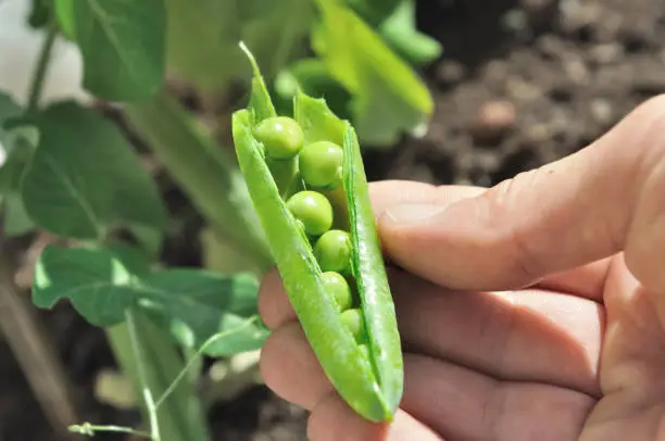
Okay, and how long is the row of peas inside pod? [millimetres]
52 millimeters.
Okay, and how long is the green pea at (301, 273)? [millimetres]
84 millimeters.
Okay, and how long is the pea leaf at (154, 298)? [millimetres]
60 millimeters.
How wide is the row of peas inside pod, for grasping purposes? [millimetres]
12 millimeters.
